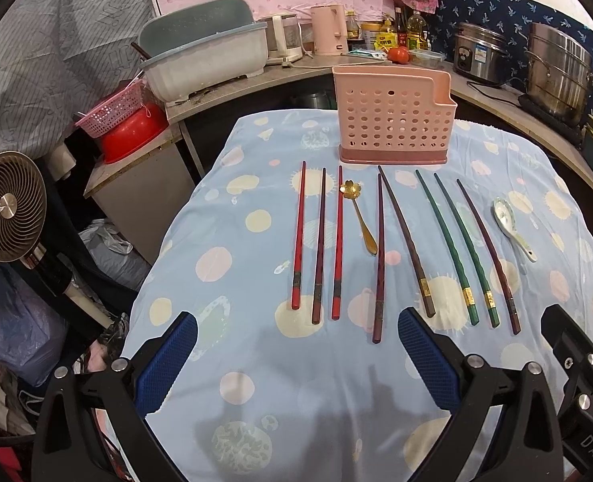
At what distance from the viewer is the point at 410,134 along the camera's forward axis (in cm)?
31.2

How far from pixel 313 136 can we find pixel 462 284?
348 mm

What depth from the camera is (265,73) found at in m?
0.673

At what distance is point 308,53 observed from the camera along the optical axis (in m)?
0.843

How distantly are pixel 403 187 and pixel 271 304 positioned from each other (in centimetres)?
23.4

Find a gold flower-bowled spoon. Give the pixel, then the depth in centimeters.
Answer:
[361,219], 28.9 centimeters

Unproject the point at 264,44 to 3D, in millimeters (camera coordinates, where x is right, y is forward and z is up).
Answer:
(-101, 587, 616)

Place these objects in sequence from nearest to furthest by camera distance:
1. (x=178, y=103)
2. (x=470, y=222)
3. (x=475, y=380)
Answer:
(x=475, y=380) < (x=470, y=222) < (x=178, y=103)

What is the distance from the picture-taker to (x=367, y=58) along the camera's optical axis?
0.740 metres

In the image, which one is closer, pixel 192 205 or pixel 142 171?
pixel 192 205

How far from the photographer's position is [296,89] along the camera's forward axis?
2.716 ft

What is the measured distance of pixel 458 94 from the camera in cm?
53.7

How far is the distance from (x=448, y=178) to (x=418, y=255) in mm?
163

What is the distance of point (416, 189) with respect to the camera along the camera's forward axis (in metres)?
0.309

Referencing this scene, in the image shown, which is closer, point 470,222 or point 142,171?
point 470,222

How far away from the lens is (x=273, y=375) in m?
0.186

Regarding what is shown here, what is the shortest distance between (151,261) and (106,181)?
37.5cm

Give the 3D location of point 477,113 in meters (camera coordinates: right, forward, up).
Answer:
(0.574, 0.543, 0.404)
